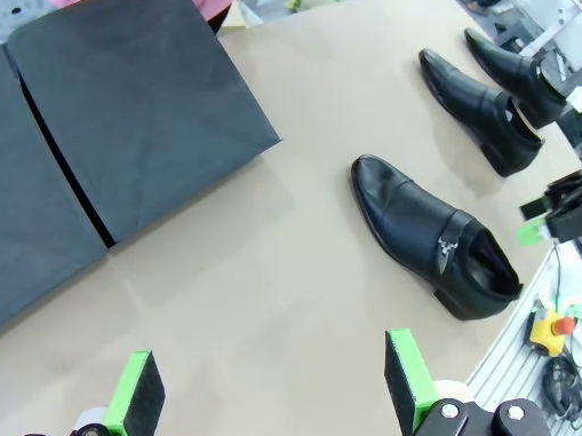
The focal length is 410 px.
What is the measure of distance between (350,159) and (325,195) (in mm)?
73

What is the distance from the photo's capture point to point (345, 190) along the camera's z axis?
541mm

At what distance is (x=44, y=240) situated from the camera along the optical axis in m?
0.32

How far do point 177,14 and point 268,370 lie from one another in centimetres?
40.5

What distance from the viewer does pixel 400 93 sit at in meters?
0.65

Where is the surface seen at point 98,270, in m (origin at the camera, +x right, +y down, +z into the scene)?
(-0.198, 0.054, 0.396)

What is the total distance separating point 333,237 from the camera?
510 mm

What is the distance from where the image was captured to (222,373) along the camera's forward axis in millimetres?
405

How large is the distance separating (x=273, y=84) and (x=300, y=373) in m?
0.38

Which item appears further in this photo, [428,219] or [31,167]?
[428,219]

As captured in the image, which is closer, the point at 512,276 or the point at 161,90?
the point at 161,90

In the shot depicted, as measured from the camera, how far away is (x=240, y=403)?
1.312 feet

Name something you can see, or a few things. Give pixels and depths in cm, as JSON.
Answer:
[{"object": "stand", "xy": [71, 158], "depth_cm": 34.4}]

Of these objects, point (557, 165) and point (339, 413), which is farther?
point (557, 165)

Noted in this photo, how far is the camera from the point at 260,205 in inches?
19.28

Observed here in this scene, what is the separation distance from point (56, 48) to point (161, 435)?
0.40 m

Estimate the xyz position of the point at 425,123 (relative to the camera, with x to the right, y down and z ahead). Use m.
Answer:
(0.223, -0.157, 0.651)

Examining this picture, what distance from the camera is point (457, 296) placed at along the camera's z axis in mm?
492
